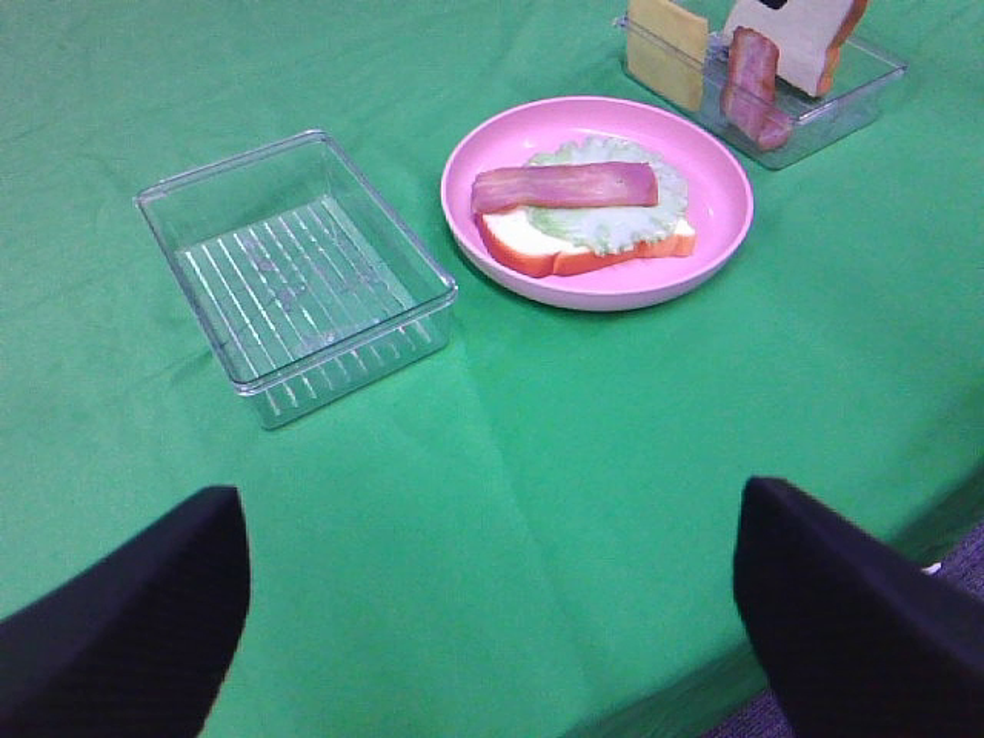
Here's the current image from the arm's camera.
Is the gripper to the left of the bacon seen at x=609, y=183 in the image? Return a boolean.
True

How far ahead of the fingertips is the bacon seen at x=609, y=183, measured along the gripper's pointing direction?
The approach depth from the fingertips to the bacon seen at x=609, y=183 is about 415 millimeters.

